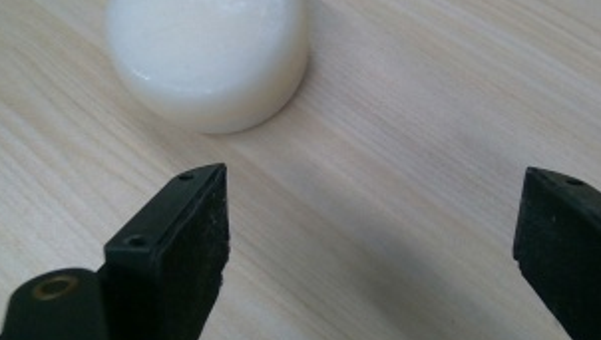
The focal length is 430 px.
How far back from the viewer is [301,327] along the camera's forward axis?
148mm

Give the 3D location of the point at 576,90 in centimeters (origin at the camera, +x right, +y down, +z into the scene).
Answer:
(10.4, -3.0, 15.6)

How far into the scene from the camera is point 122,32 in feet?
0.45

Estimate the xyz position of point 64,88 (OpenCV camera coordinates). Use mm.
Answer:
(-93, -32, 176)

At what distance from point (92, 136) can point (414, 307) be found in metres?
0.14

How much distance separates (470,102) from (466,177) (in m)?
0.03

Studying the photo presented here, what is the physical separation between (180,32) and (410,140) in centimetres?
8.7

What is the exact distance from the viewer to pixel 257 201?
0.16 meters

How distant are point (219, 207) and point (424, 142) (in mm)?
91

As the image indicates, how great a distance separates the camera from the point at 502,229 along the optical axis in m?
0.15

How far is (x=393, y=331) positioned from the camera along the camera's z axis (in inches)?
5.68

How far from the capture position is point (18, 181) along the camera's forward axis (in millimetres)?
169

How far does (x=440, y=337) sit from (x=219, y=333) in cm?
7.4

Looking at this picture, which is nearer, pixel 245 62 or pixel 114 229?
pixel 245 62

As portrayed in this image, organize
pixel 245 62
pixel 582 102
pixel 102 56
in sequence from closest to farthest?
pixel 245 62 → pixel 582 102 → pixel 102 56

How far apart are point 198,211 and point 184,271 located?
0.01 meters

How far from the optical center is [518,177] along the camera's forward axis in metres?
0.15

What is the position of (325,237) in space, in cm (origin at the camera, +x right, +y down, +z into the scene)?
(0.9, 2.4, 15.3)

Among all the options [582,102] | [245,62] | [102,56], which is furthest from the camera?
[102,56]

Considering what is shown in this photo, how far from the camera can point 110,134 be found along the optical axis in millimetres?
170

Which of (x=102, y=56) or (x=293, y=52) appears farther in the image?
(x=102, y=56)

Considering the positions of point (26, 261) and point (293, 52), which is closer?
point (293, 52)

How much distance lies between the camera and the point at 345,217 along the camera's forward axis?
154mm
